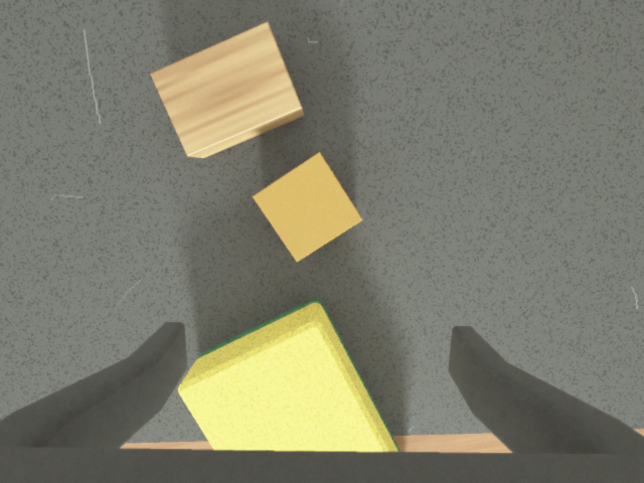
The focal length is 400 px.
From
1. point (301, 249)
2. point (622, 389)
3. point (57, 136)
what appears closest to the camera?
point (301, 249)

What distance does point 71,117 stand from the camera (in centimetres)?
18.2

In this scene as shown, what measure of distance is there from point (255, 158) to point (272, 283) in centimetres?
6.0

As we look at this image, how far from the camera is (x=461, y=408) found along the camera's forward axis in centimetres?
20.8

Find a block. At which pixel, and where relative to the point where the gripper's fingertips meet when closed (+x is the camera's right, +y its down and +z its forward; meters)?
(308, 207), offset (-0.004, -0.046, 0.035)

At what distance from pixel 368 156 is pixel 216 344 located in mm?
119

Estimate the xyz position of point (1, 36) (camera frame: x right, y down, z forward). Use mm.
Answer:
(-140, -90, 176)

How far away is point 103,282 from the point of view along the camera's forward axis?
196 mm

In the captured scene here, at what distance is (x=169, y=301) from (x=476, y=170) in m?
0.16

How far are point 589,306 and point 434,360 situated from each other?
0.08m

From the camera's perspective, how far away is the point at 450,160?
186 millimetres

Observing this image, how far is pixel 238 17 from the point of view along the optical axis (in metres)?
0.17

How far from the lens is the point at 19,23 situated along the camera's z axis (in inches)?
6.90

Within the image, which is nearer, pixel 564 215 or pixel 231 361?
pixel 231 361

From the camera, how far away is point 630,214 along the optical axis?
0.626 ft

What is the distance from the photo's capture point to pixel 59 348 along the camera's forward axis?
202 millimetres

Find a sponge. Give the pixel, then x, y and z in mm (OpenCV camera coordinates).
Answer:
[285, 389], at (-16, 63, 171)

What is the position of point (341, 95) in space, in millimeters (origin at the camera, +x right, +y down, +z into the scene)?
(9, -66, 181)

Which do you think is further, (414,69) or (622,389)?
(622,389)
